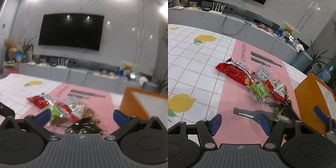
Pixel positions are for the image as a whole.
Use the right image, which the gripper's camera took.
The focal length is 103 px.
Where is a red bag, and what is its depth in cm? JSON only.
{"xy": [236, 71], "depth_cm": 28.4}
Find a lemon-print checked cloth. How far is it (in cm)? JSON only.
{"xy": [178, 68], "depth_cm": 24.0}
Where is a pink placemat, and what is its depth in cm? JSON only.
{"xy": [240, 85], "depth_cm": 29.1}
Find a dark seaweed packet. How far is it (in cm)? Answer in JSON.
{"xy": [283, 109], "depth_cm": 25.7}
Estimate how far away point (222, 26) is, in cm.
120.2
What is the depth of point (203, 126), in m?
0.086
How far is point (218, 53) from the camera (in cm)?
34.5
